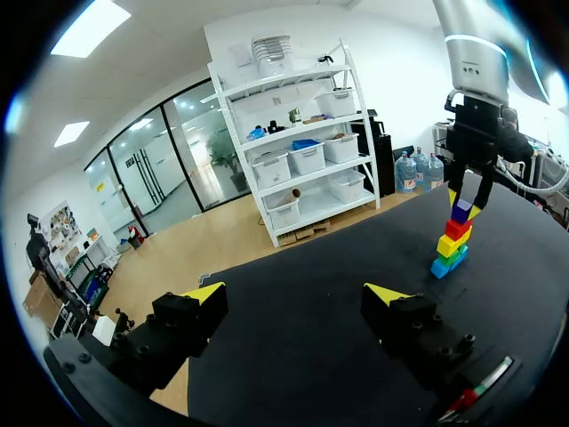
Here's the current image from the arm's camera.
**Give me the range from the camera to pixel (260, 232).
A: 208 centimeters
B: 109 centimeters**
A

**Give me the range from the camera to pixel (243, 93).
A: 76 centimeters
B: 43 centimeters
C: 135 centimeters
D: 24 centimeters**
C

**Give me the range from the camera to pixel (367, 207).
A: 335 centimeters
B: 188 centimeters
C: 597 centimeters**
B

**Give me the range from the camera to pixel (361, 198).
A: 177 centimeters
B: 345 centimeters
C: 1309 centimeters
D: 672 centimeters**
A

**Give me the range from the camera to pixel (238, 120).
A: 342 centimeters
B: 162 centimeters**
B

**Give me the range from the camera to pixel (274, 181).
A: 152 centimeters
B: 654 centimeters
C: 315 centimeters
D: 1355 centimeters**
A

